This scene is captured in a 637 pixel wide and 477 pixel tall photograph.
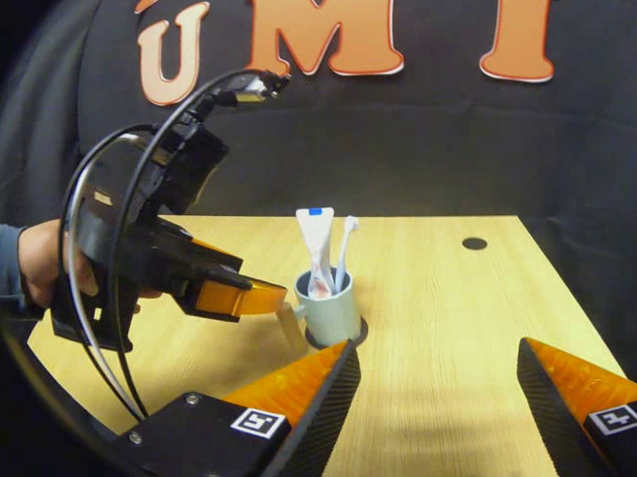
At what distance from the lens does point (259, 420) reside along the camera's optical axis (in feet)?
0.276

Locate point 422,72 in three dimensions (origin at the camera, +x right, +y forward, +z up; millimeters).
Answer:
(180, 507, 374)

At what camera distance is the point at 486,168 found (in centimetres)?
58.7

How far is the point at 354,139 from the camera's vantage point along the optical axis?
2.144 ft

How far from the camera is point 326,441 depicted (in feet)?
0.322

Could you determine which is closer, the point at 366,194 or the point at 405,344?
the point at 405,344

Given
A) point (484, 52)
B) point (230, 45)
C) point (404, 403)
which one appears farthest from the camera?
point (230, 45)

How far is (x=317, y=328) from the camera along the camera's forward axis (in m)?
0.389

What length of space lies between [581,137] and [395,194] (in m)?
0.462

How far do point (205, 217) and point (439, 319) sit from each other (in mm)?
741

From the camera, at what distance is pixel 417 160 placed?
635mm

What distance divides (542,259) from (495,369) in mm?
300

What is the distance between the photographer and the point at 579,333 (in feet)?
1.012

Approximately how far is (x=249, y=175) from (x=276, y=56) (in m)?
0.352

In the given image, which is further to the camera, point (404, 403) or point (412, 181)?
point (412, 181)

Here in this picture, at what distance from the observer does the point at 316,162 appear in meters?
0.725

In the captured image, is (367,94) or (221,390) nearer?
(221,390)

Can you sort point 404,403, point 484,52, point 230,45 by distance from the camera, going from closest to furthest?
point 404,403 → point 484,52 → point 230,45

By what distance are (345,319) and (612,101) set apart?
70.1 centimetres

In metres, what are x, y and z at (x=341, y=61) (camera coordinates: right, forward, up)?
(0.016, 0.550, 0.408)

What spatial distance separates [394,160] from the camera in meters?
0.654

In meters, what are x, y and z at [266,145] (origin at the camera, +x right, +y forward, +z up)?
(-0.142, 0.740, 0.250)

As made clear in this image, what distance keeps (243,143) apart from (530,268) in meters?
0.733
